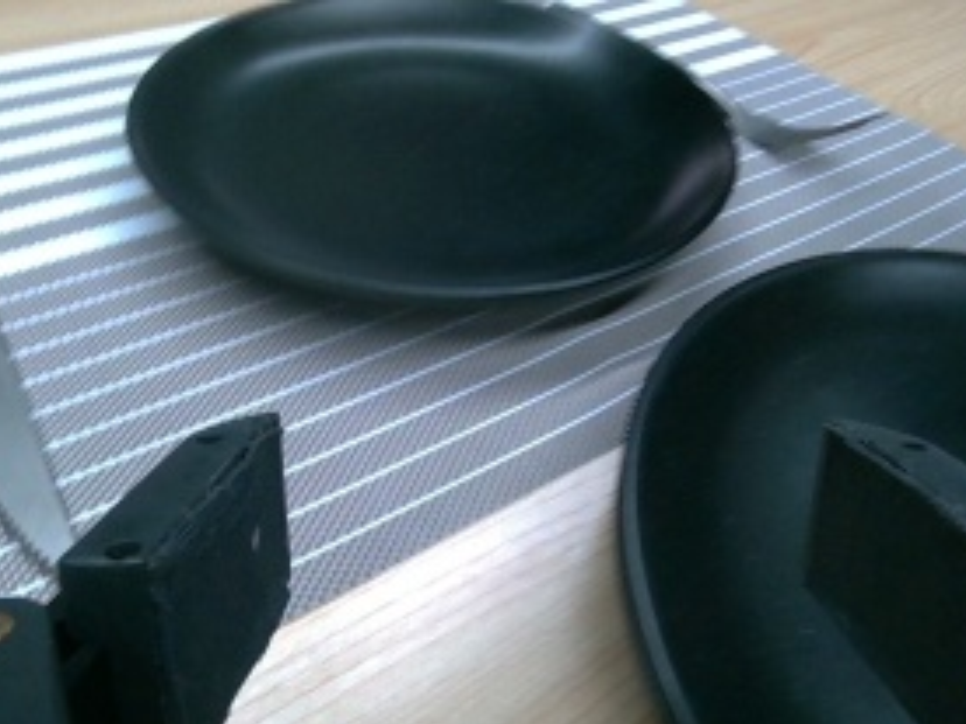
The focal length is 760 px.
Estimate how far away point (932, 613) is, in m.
0.072
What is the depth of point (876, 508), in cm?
8.0
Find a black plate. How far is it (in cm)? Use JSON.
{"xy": [407, 148], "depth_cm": 28.3}
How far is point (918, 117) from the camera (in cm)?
35.6
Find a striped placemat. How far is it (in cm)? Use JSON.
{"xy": [442, 410], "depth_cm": 21.2}
